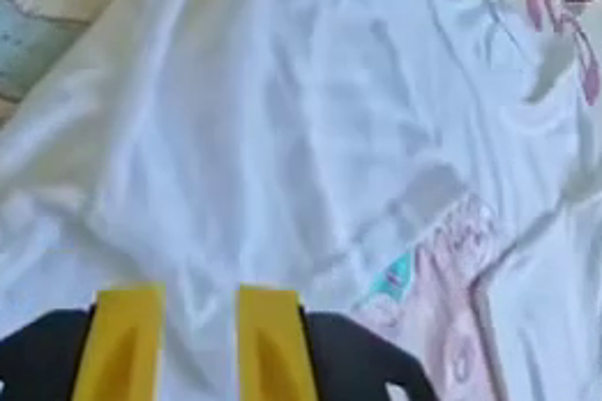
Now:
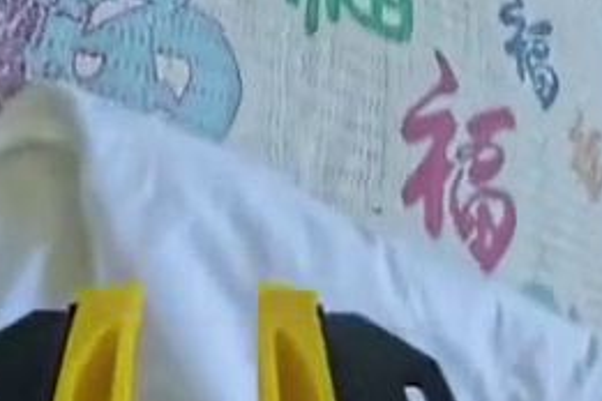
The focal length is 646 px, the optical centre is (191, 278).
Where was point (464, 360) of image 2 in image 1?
out of view
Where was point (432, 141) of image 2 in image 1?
hidden
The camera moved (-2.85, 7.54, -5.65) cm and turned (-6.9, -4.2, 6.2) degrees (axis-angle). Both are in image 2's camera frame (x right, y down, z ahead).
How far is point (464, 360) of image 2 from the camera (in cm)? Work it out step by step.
Match in image 1: out of view, so can't triangulate
Depth ≈ 31.3 cm
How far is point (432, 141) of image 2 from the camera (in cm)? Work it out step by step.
Match in image 1: hidden, so can't triangulate
Depth ≈ 31.1 cm
